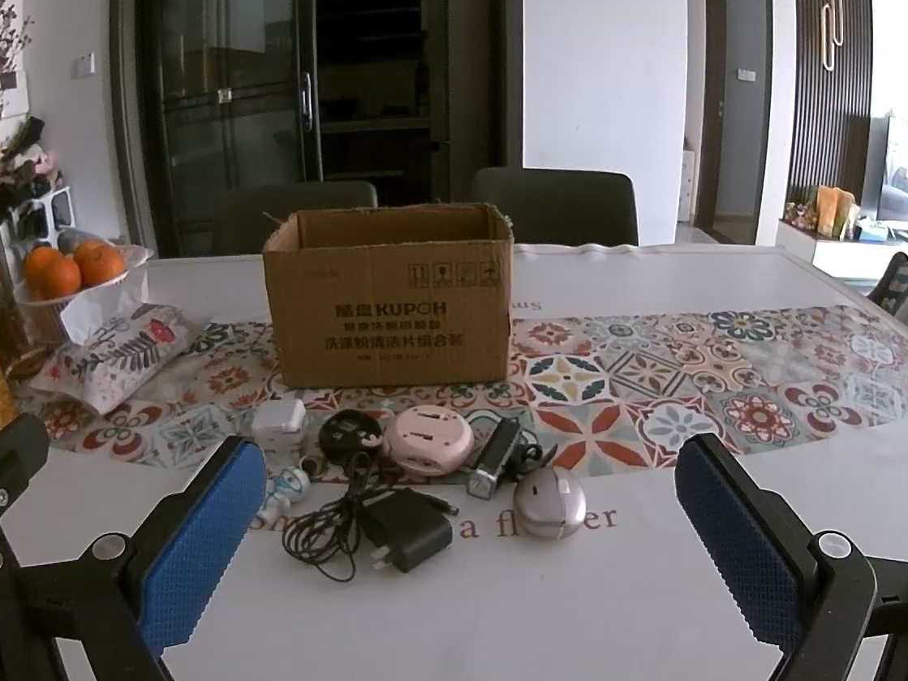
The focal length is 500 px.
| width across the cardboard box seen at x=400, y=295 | 22.6 centimetres |
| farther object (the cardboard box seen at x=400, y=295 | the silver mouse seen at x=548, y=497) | The cardboard box |
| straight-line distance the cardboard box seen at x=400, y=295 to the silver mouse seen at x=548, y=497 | 22.4 centimetres |
